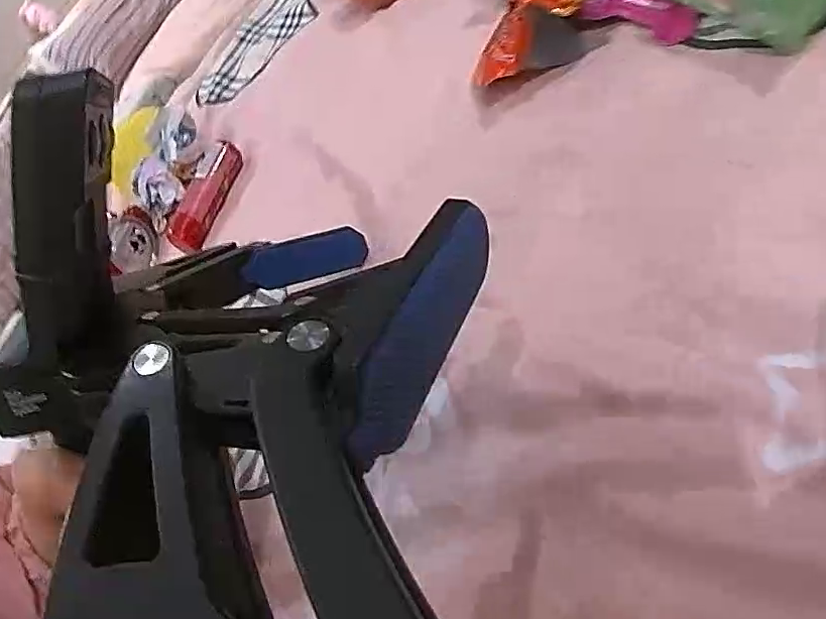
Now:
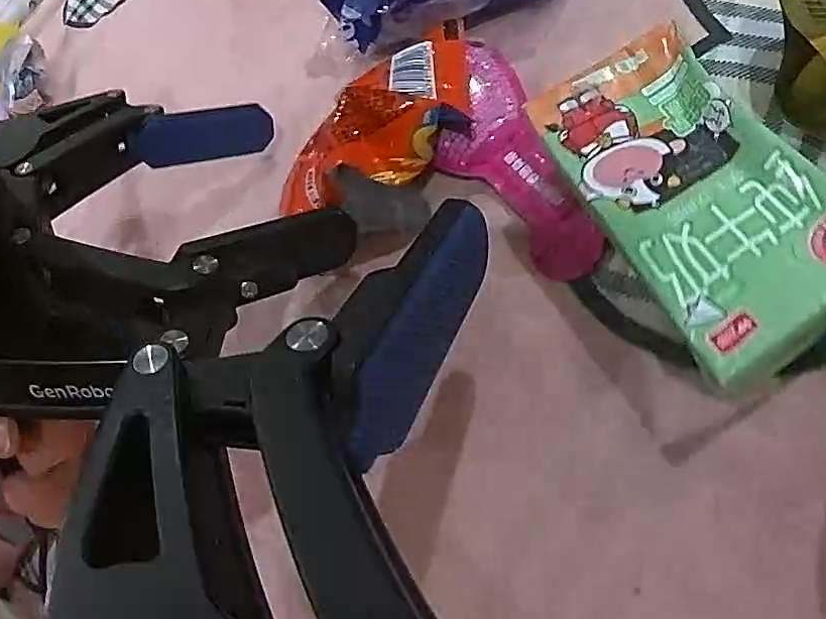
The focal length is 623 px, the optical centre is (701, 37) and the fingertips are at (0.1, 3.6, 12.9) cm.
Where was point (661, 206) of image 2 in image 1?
out of view
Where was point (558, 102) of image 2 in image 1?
out of view
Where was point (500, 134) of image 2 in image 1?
out of view
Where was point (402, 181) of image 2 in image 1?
[569, 14]
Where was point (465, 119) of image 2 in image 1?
out of view
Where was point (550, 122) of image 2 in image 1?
out of view
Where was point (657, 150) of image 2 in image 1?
out of view
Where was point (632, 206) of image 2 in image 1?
out of view
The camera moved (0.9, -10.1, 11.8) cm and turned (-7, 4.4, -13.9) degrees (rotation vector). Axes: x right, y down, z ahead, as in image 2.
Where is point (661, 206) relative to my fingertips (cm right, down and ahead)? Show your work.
In image 1: out of view, so can't triangulate
Depth by eye ≈ 13.3 cm
Right of the camera = (x - centre x) * depth / focal length = (661 - 701) * 13.3 / 623 = -0.9 cm
Down from the camera = (y - centre y) * depth / focal length = (206 - 37) * 13.3 / 623 = 3.6 cm
From the fingertips = (right, down, depth) - fingertips = (-0.9, 3.6, 13.3) - (0.1, 3.6, 12.9) = (-1.0, 0.0, 0.4) cm
If I closed now, would that point be between the fingertips? yes
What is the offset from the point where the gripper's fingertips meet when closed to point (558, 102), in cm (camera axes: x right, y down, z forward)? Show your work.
In image 1: out of view, so can't triangulate
Depth by eye ≈ 15.1 cm
Right of the camera = (x - centre x) * depth / focal length = (558 - 701) * 15.1 / 623 = -3.5 cm
Down from the camera = (y - centre y) * depth / focal length = (102 - 37) * 15.1 / 623 = 1.6 cm
From the fingertips = (right, down, depth) - fingertips = (-3.5, 1.6, 15.1) - (0.1, 3.6, 12.9) = (-3.6, -2.0, 2.2) cm
If I closed now, would that point be between the fingertips? no
